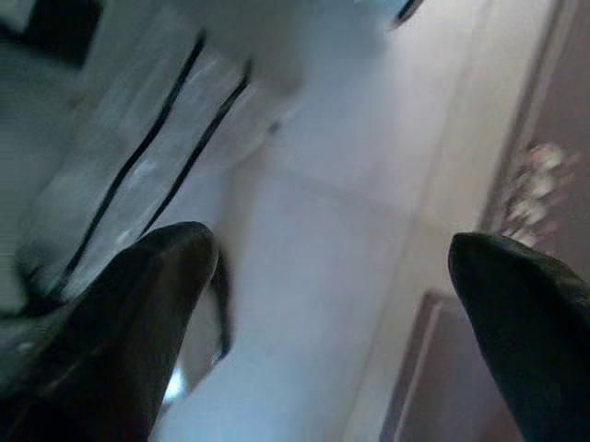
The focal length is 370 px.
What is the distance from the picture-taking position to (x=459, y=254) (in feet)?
0.32

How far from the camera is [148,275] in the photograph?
6.8 centimetres

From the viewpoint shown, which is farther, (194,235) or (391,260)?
(391,260)

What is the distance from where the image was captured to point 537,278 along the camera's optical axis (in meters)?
0.07

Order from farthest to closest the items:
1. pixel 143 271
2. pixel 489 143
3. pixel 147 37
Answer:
pixel 489 143
pixel 147 37
pixel 143 271

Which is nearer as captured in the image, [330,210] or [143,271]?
[143,271]

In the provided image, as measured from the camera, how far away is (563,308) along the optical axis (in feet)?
0.21

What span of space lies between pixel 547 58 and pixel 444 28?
0.20 m

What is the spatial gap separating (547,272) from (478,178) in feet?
2.17

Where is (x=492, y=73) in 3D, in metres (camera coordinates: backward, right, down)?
(-0.660, 0.350, -0.254)

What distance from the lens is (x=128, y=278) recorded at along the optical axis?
66mm

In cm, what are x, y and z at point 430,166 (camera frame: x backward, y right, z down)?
(-66.0, 24.0, -8.9)

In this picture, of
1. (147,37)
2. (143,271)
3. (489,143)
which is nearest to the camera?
(143,271)

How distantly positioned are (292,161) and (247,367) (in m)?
0.37

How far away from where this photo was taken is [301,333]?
66.1cm

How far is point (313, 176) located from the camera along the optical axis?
2.101 ft

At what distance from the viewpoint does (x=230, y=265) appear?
2.112ft

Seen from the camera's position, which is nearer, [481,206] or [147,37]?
[147,37]

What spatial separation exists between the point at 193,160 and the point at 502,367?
0.56 m

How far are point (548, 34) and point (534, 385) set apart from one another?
31.54 inches

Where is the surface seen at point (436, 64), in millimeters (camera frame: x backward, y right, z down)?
(-650, 247, -264)

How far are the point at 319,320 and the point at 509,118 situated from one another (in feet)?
1.62

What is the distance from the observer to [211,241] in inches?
4.09
